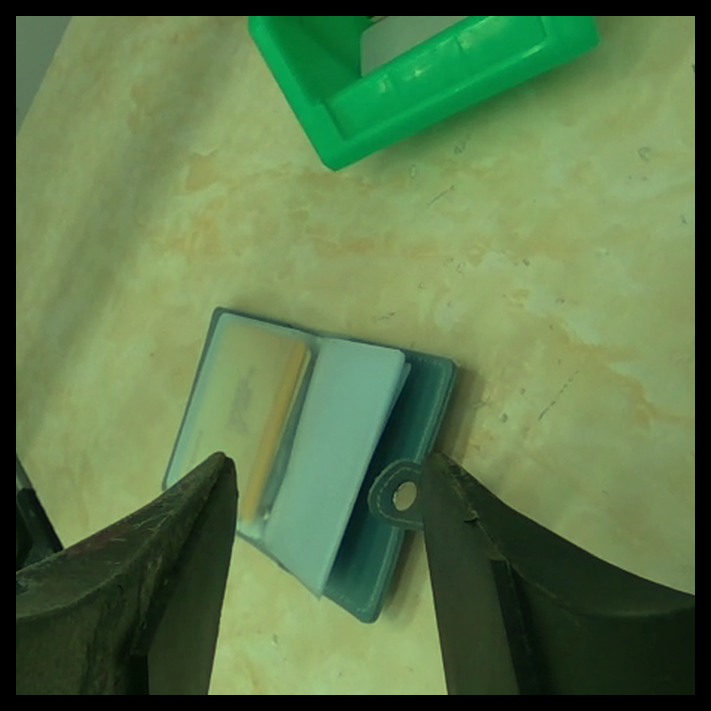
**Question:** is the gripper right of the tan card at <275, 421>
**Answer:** yes

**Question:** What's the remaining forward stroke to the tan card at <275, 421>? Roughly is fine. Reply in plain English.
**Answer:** In the gripper's forward direction, the gap from the tips to the tan card at <275, 421> measures 9 centimetres.

